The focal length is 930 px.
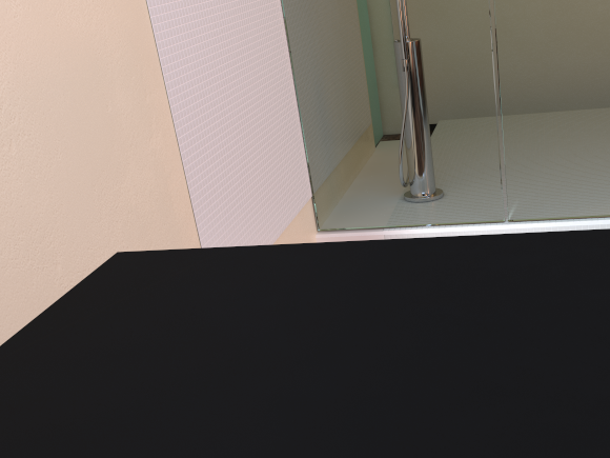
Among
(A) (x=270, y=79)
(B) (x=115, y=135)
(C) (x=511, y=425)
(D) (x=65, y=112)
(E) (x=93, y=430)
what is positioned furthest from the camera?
(A) (x=270, y=79)

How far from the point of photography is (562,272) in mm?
906

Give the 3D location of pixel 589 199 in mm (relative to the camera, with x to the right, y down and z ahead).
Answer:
(948, -98, 3085)

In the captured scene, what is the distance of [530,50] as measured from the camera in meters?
2.97

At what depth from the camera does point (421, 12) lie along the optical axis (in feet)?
9.87

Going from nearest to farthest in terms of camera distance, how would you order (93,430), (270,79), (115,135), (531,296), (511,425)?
(511,425) → (93,430) → (531,296) → (115,135) → (270,79)

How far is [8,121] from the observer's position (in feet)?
5.03

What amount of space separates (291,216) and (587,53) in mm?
1062

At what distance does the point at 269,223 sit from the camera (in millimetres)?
2812

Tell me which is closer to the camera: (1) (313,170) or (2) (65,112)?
(2) (65,112)

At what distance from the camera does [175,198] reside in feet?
7.06

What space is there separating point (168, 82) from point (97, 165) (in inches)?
16.6

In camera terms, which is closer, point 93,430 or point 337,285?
point 93,430

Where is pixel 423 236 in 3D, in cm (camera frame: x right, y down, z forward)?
(41, 3, 324)

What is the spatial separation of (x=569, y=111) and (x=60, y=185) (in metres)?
1.87

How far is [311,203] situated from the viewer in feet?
10.9

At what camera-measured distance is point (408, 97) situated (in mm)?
3107

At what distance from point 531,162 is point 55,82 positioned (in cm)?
184

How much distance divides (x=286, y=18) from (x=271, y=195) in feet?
2.10

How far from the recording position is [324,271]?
1000 mm

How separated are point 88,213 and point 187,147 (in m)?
0.52

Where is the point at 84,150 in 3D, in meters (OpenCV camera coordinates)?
(-0.41, -0.14, 1.76)

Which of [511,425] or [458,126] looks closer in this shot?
[511,425]
